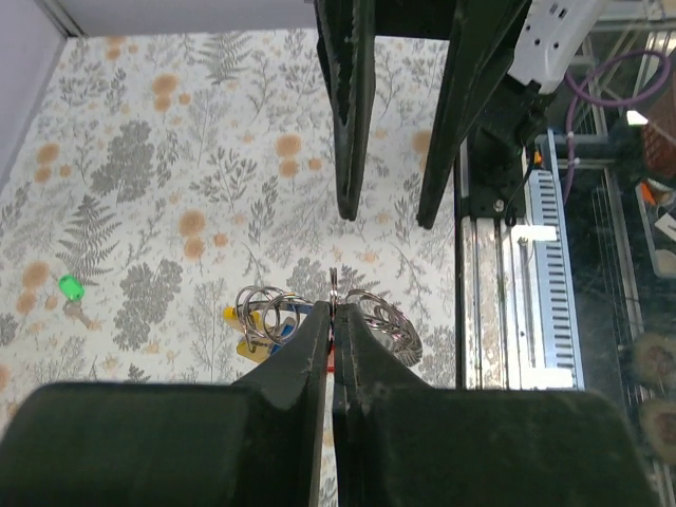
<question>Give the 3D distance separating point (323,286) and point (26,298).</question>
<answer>42.4 centimeters</answer>
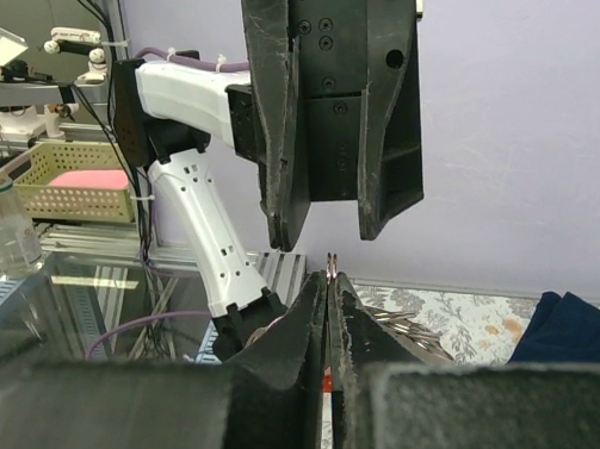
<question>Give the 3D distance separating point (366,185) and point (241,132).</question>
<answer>22.7 centimeters</answer>
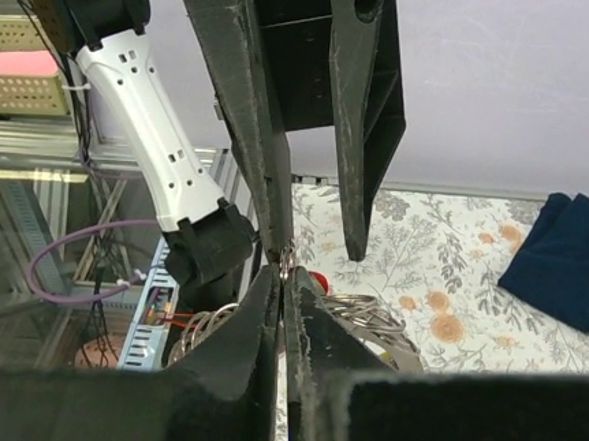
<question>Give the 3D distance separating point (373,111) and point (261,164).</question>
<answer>4.9 centimeters</answer>
